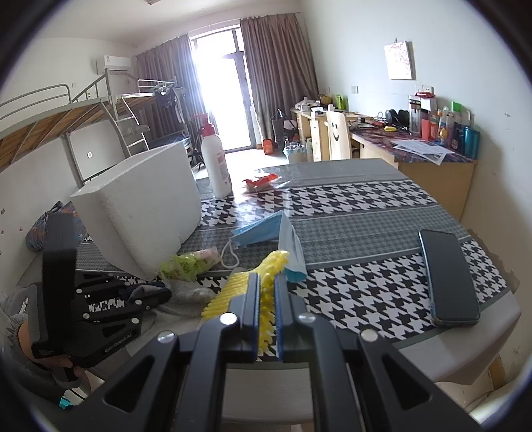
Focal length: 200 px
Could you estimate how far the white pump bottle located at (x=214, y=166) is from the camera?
I'd say 42 centimetres.
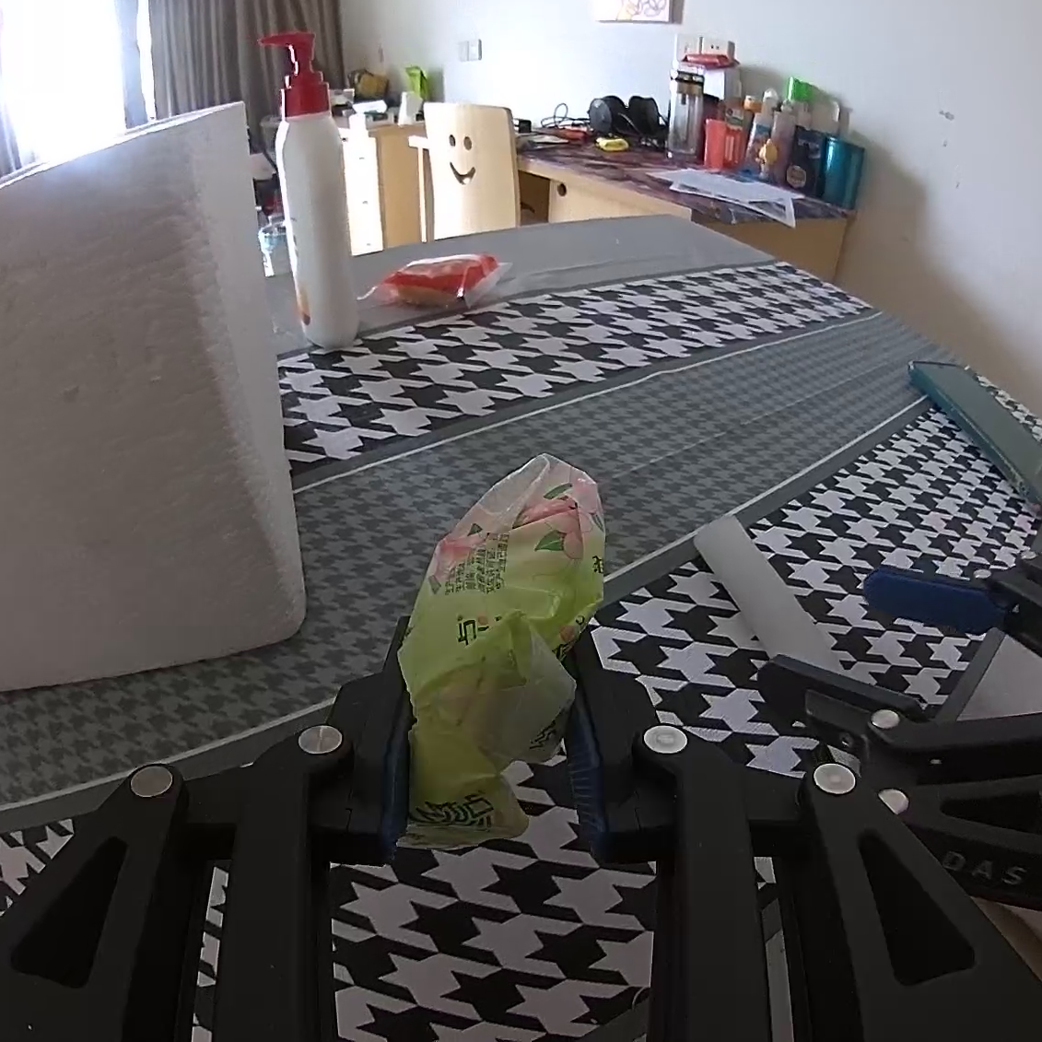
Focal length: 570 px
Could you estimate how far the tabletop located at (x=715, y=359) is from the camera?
I'd say 33 centimetres.
